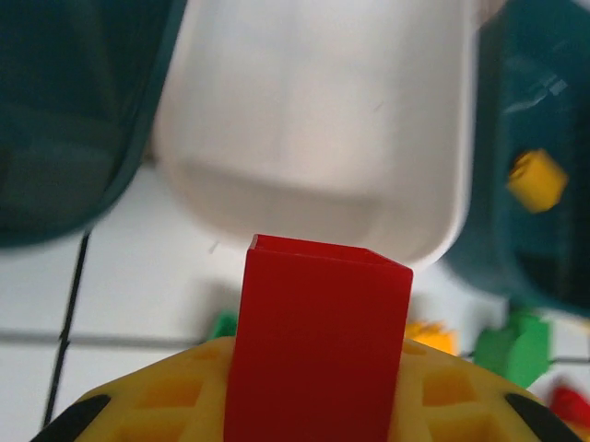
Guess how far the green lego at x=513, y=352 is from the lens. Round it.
24 cm
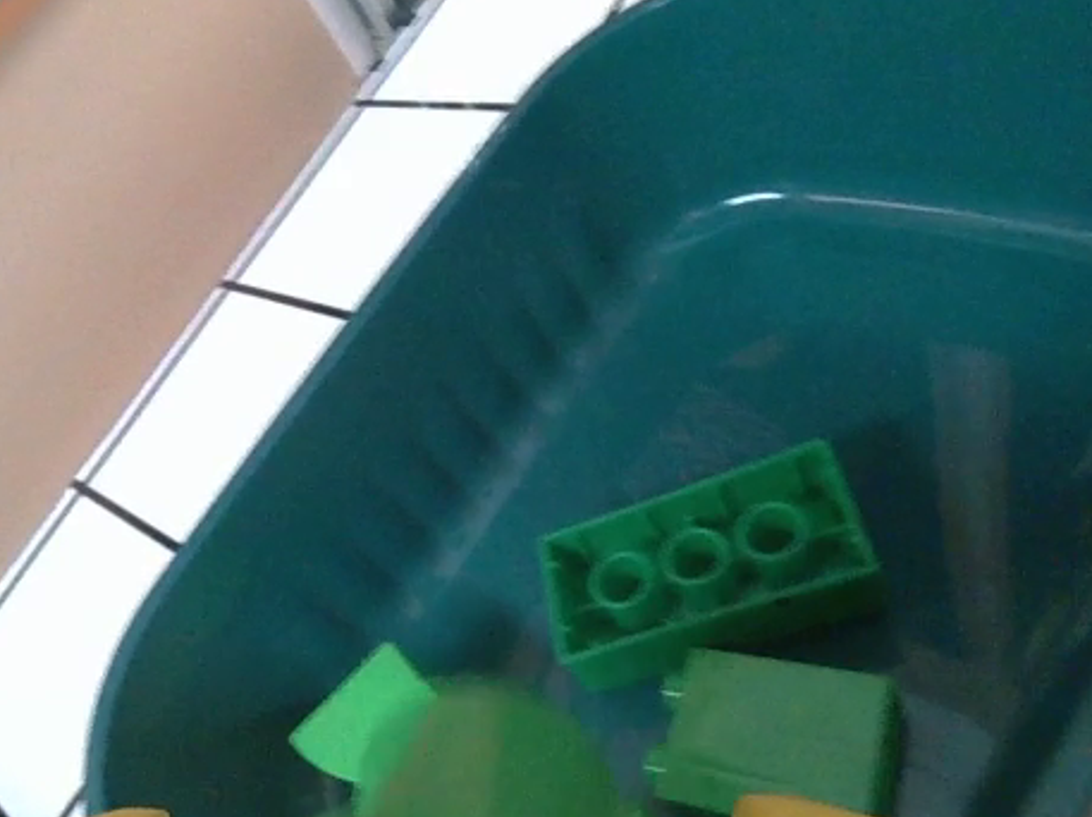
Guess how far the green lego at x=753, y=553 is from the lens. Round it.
19 cm
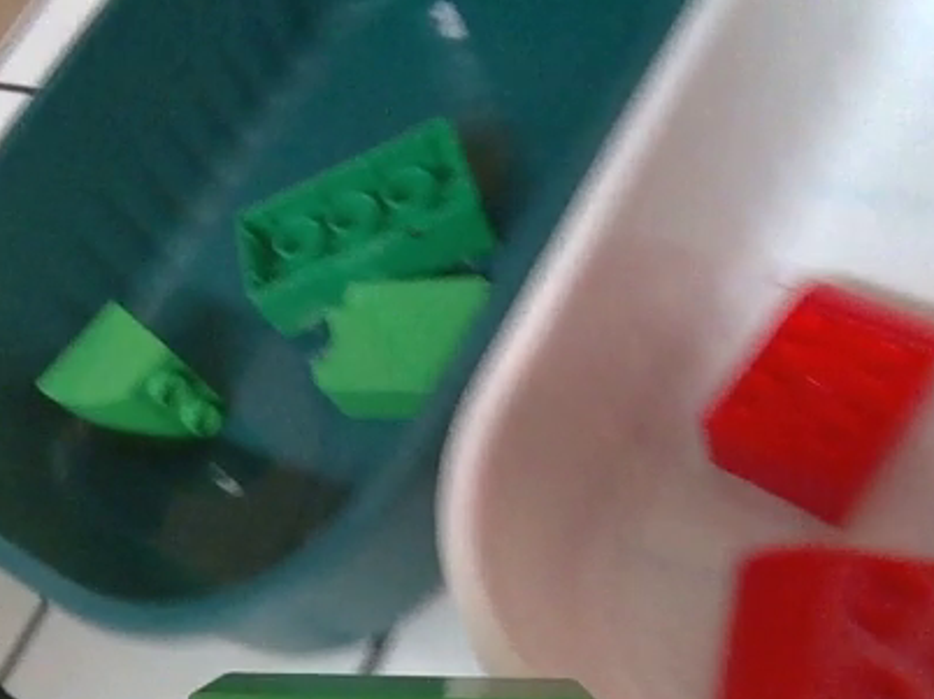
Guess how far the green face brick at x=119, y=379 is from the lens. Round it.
24 cm
